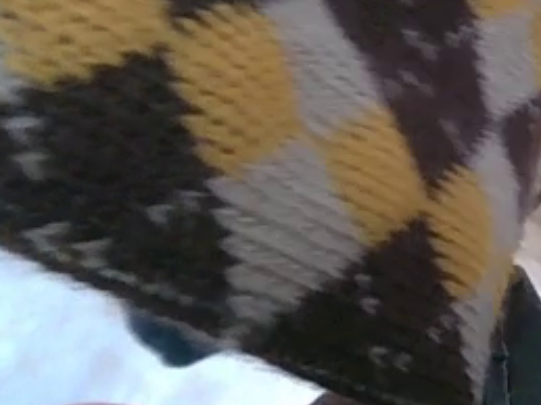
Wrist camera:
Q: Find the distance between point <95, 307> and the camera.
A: 58.5 centimetres
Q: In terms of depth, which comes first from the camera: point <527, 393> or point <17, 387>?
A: Point <527, 393>
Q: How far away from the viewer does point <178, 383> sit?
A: 53.2 centimetres
